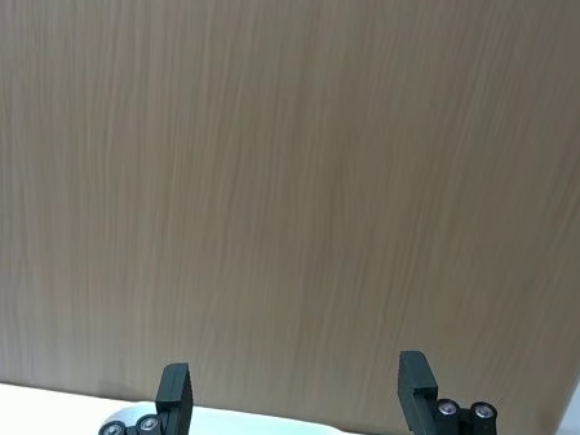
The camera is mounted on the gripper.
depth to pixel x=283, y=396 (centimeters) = 53.9
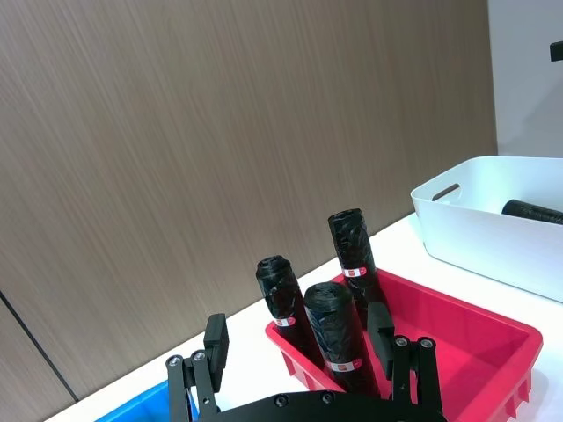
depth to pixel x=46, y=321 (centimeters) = 46.9
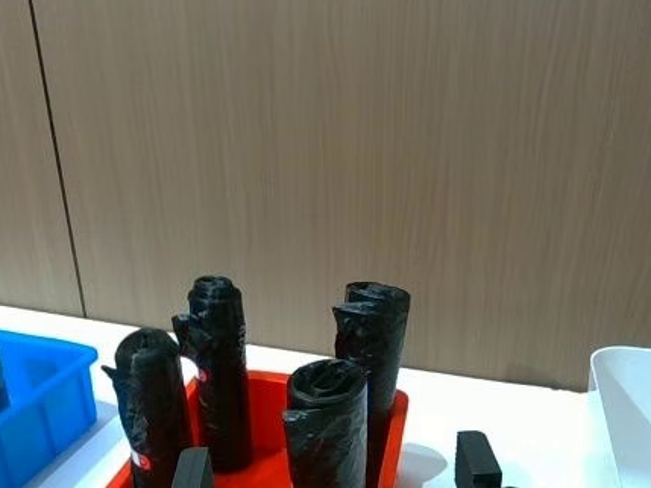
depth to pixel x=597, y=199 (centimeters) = 53.1
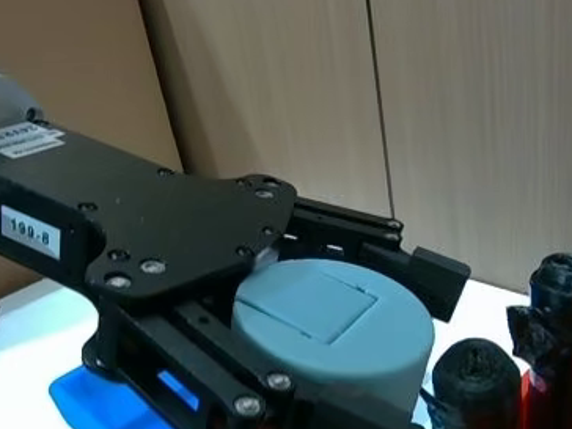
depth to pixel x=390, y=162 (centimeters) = 66.5
